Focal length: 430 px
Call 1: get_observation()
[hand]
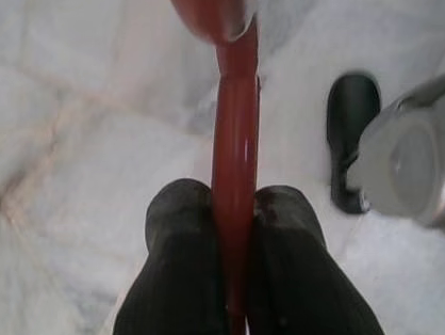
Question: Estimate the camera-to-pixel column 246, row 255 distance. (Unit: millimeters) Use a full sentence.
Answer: Seen from the camera, pixel column 246, row 255 lies at a depth of 80 millimeters.

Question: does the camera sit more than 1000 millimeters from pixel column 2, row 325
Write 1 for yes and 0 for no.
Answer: 0

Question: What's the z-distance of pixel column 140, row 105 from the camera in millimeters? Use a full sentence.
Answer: The z-distance from the camera to pixel column 140, row 105 is 604 millimeters.

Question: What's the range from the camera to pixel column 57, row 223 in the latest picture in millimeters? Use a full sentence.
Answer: The distance between the lens and pixel column 57, row 223 in the latest picture is 641 millimeters.

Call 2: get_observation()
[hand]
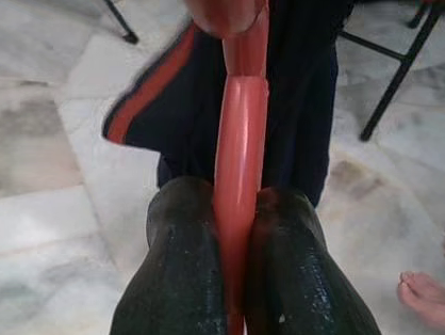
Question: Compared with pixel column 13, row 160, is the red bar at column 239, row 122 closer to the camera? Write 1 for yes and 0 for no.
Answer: 1

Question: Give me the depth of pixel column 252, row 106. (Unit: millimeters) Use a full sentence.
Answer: The camera is separated from pixel column 252, row 106 by 87 millimeters.

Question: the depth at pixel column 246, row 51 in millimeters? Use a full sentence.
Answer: Relative to the camera, pixel column 246, row 51 sits at a depth of 83 millimeters.

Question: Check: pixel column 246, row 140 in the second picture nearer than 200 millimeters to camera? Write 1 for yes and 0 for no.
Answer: 1

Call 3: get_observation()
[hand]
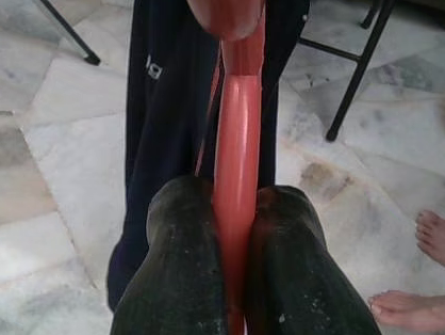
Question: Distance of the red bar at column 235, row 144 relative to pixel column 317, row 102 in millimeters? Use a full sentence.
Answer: distance from pixel column 317, row 102 to the red bar at column 235, row 144 is roughly 989 millimeters

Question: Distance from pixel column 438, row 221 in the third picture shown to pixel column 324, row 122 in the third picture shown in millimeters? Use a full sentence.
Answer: Pixel column 438, row 221 in the third picture shown lies at a distance from pixel column 324, row 122 in the third picture shown of about 318 millimeters.

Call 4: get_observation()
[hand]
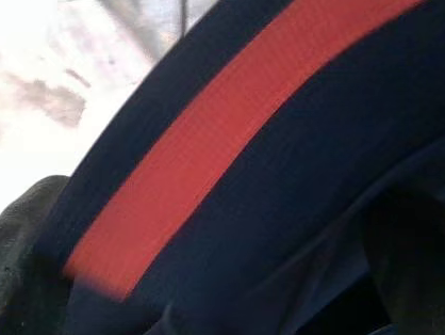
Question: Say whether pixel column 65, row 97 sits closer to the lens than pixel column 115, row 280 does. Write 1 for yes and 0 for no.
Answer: 0

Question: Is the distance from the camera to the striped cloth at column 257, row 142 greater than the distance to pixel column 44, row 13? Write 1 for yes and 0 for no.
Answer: 0

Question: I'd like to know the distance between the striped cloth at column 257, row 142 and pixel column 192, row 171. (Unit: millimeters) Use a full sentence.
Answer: Measured point to point, the striped cloth at column 257, row 142 and pixel column 192, row 171 are 12 millimeters apart.

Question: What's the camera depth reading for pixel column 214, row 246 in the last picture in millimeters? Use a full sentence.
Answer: In camera coordinates, pixel column 214, row 246 in the last picture has a depth of 75 millimeters.

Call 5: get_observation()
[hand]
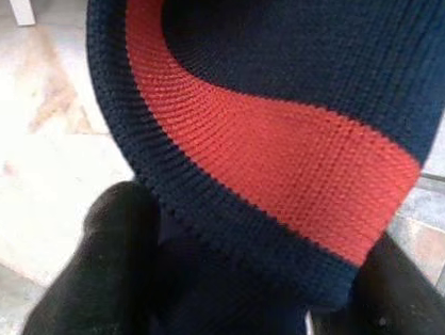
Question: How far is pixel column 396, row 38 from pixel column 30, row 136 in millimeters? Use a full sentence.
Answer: The actual distance between pixel column 396, row 38 and pixel column 30, row 136 is close to 784 millimeters.

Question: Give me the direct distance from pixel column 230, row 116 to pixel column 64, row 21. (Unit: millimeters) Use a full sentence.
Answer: The estimated distance from pixel column 64, row 21 to pixel column 230, row 116 is 892 millimeters.

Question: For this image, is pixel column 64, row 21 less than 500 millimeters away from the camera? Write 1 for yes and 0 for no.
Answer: 0

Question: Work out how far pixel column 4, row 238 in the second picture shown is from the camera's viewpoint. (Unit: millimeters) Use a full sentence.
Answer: The estimated depth of pixel column 4, row 238 in the second picture shown from the camera is 752 millimeters.

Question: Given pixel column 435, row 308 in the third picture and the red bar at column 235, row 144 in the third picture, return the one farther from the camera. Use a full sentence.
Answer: Between the red bar at column 235, row 144 in the third picture and pixel column 435, row 308 in the third picture, the one that lies farther from the camera is pixel column 435, row 308 in the third picture.

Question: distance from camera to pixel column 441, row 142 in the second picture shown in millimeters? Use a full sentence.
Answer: The camera is separated from pixel column 441, row 142 in the second picture shown by 983 millimeters.

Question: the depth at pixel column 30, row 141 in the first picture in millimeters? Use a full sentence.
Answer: The estimated depth of pixel column 30, row 141 in the first picture from the camera is 627 millimeters.

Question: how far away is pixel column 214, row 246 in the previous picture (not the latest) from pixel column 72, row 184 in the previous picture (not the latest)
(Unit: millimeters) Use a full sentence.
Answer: The estimated distance from pixel column 214, row 246 in the previous picture (not the latest) to pixel column 72, row 184 in the previous picture (not the latest) is 27 millimeters.

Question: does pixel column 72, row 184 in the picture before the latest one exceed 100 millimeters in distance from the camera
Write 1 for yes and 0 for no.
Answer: 0

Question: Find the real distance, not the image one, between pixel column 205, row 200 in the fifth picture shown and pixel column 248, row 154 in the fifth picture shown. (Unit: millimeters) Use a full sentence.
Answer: The straight-line distance between pixel column 205, row 200 in the fifth picture shown and pixel column 248, row 154 in the fifth picture shown is 9 millimeters.

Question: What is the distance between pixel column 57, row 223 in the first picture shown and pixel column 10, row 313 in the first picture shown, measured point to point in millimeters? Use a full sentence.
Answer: The estimated distance from pixel column 10, row 313 in the first picture shown to pixel column 57, row 223 in the first picture shown is 179 millimeters.

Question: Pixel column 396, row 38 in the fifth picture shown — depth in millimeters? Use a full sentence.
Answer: Pixel column 396, row 38 in the fifth picture shown has a depth from the camera of 57 millimeters.

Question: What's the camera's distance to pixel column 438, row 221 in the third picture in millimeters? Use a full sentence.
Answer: Along the camera's viewing axis, pixel column 438, row 221 in the third picture is 864 millimeters out.

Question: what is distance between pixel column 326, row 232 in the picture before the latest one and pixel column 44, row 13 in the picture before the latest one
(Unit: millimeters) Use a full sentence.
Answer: The segment joining pixel column 326, row 232 in the picture before the latest one and pixel column 44, row 13 in the picture before the latest one has a length of 1064 millimeters.

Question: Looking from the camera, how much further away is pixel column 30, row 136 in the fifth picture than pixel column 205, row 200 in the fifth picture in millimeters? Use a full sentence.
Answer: The extra depth of pixel column 30, row 136 in the fifth picture over pixel column 205, row 200 in the fifth picture is 687 millimeters.

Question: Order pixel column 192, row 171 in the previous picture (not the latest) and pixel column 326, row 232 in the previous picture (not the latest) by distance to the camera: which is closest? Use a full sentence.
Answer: Comparing pixel column 192, row 171 in the previous picture (not the latest) with pixel column 326, row 232 in the previous picture (not the latest), the nearer to the camera is pixel column 192, row 171 in the previous picture (not the latest).

